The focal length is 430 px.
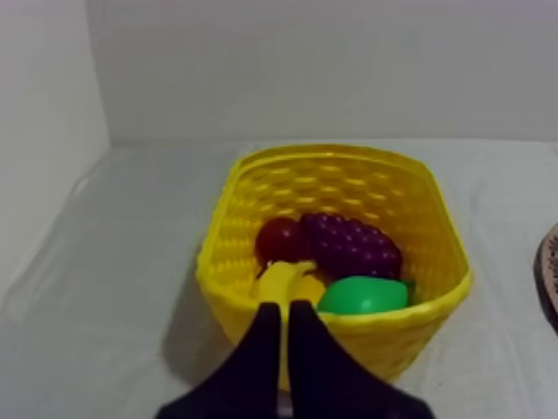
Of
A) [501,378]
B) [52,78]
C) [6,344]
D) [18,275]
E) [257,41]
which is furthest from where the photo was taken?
[257,41]

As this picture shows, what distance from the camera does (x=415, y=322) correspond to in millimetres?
235

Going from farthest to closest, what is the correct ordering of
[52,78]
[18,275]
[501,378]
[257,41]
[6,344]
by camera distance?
[257,41] > [52,78] > [18,275] > [6,344] > [501,378]

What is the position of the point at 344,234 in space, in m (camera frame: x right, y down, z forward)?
(0.060, 0.023, 0.390)

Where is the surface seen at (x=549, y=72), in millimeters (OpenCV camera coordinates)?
(449, -227, 586)

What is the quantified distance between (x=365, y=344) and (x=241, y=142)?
1.627 feet

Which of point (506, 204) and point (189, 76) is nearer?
point (506, 204)

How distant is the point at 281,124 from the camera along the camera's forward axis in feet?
2.217

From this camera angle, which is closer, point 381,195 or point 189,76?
point 381,195

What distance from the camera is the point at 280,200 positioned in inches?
17.18

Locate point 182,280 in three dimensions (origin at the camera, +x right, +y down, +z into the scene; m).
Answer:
(-0.100, 0.073, 0.433)

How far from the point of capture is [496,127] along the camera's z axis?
25.33 inches

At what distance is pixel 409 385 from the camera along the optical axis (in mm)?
310

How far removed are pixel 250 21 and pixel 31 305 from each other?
48.4 cm

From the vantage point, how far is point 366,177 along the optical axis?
1.389ft

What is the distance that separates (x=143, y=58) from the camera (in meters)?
0.630

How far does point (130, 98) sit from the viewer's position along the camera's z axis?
668 mm

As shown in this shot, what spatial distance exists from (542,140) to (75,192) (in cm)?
77.1

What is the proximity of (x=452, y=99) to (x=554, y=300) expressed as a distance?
38.7 cm

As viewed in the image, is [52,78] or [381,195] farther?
[52,78]

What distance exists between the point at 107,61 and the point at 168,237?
34.2 cm

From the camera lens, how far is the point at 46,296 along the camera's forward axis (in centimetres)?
42.3

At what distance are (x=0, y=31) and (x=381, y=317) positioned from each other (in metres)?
0.491
